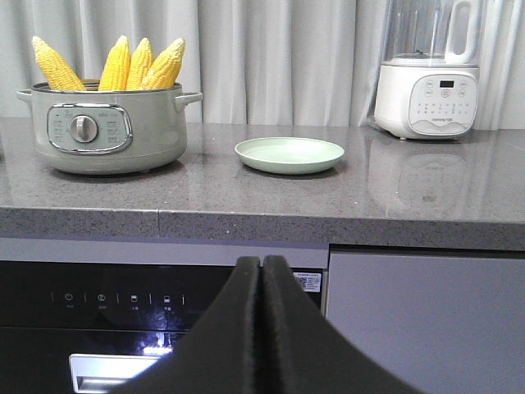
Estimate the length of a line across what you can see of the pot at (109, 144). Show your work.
Physical size ≈ 12.2 cm
Opposite edges: (109, 92), (109, 173)
Size in pixels = 173 - 92 = 81 px
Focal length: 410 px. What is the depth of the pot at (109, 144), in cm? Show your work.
Depth = focal length * physical size / size in pixels = 410 * 12.2 / 81 = 61.8 cm
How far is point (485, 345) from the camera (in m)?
0.59
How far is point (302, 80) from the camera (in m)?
1.10
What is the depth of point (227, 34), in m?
1.06
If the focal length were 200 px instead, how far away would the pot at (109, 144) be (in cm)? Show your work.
Depth = focal length * physical size / size in pixels = 200 * 12.2 / 81 = 30.1 cm
